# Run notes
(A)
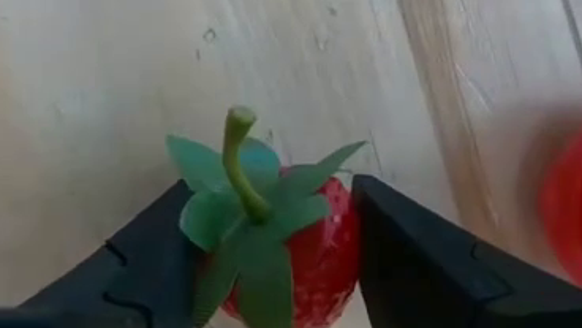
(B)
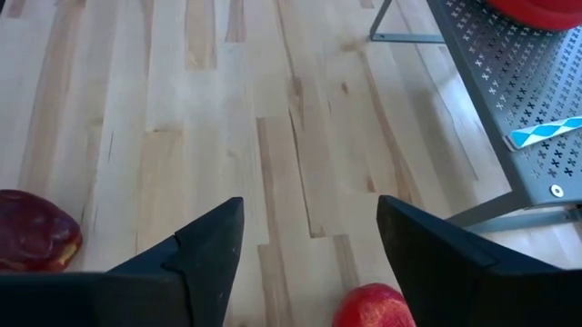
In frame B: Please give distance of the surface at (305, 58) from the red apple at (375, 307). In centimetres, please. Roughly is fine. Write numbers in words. thirty-three centimetres
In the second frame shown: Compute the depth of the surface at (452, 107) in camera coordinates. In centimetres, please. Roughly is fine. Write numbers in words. forty-three centimetres
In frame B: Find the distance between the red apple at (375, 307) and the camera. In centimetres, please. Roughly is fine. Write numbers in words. twenty-four centimetres
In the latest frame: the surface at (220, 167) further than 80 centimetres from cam no
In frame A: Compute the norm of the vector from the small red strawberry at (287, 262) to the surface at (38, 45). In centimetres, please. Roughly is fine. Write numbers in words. seven centimetres
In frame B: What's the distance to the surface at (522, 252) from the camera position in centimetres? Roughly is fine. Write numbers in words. thirty-five centimetres
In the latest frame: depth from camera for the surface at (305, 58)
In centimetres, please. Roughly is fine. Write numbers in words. forty-three centimetres
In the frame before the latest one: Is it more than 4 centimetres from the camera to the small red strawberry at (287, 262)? yes
